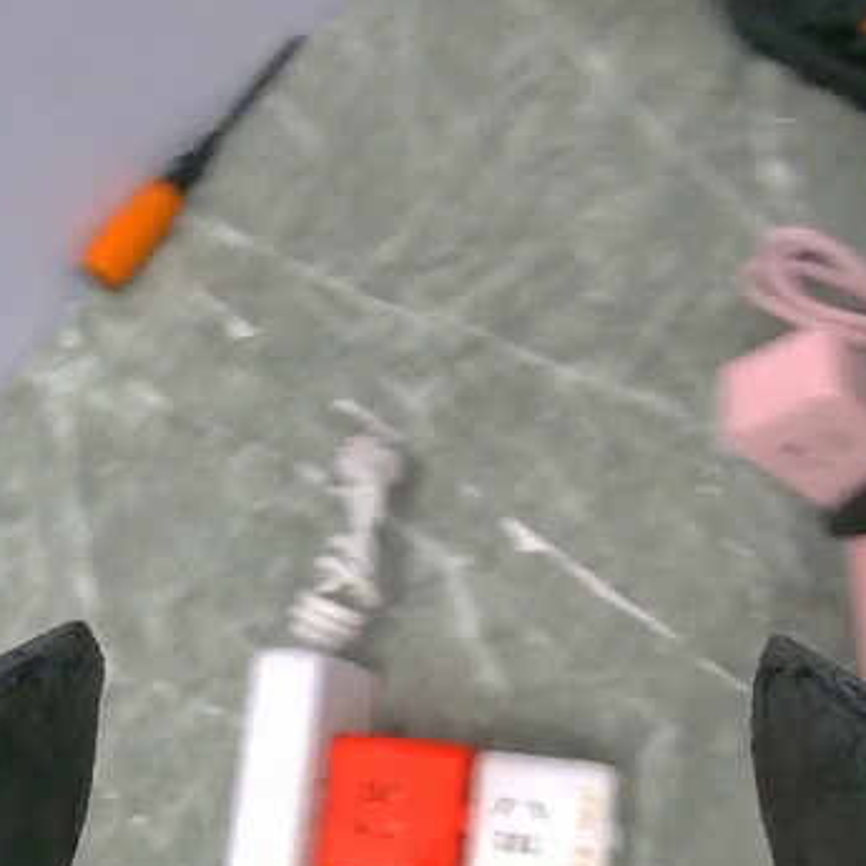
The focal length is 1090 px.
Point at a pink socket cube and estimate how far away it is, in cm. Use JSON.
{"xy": [817, 415], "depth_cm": 33.2}
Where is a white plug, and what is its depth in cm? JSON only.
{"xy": [315, 694], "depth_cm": 44.9}
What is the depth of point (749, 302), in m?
0.549
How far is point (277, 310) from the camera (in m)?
0.585
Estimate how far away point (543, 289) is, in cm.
56.6
